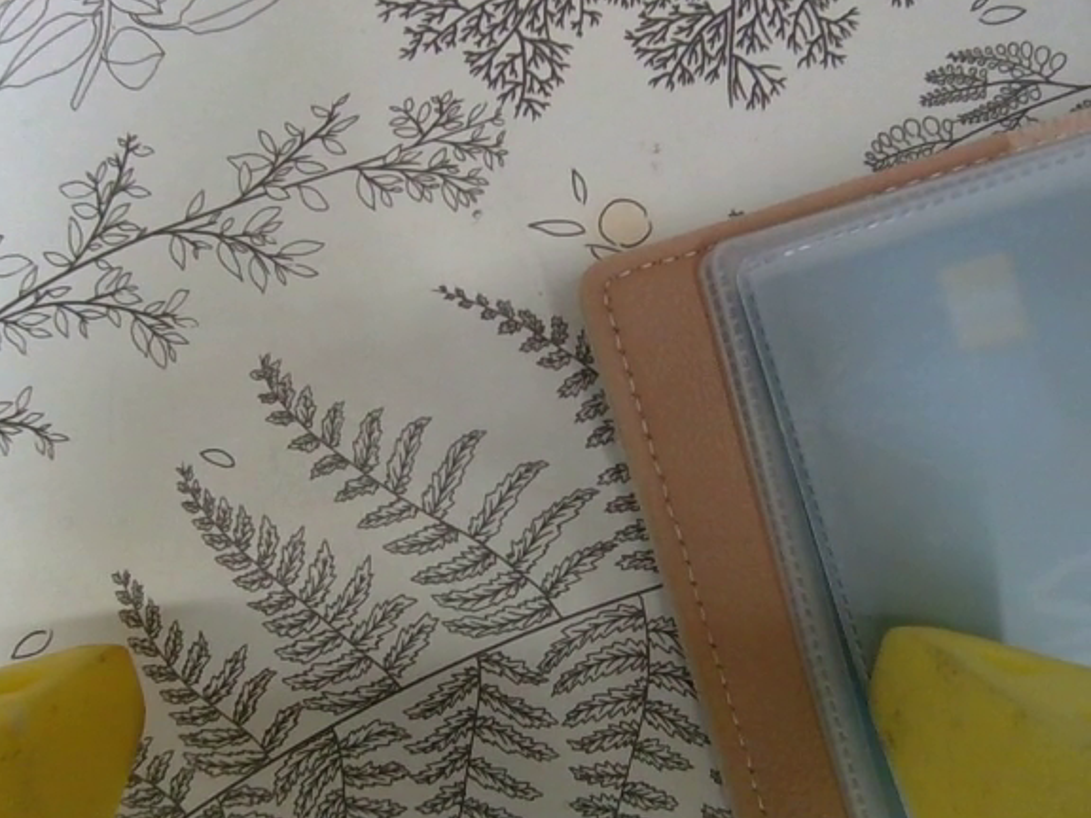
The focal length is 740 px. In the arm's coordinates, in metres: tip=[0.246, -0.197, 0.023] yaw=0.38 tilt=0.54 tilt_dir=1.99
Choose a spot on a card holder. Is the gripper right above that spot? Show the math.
Card holder: pixel (665, 519)
Where the gripper would land: (507, 654)
Offset right in the picture ≈ 0.022 m
Offset up in the picture ≈ 0.019 m
Picture right, in the arm's axes = (cos(yaw), sin(yaw)) = (cos(0.38), sin(0.38)) = (0.929, 0.371)
Picture up, in the arm's axes = (-sin(yaw), cos(yaw)) = (-0.371, 0.929)
Move = offset right * picture right + offset up * picture up = 0.022 * (0.929, 0.371) + 0.019 * (-0.371, 0.929) = (0.013, 0.026) m
Target = tip + move = (0.246, -0.197) + (0.013, 0.026) = (0.259, -0.171) m
Length of the move = sqrt(0.013^2 + 0.026^2) = 0.029 m
Lined up (within 0.02 m)? 0.029 >= 0.02, so no
